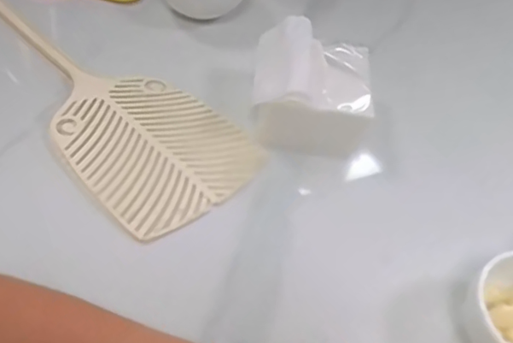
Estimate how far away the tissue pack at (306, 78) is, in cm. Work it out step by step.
Edge pixels: (304, 16), (304, 152)
True span: about 11.8 cm
Span in the image = 152 - 16 = 136 px
Focal length: about 530 px
Distance from the camera = focal length * true span / span in the image = 530 * 11.8 / 136 = 46.0 cm
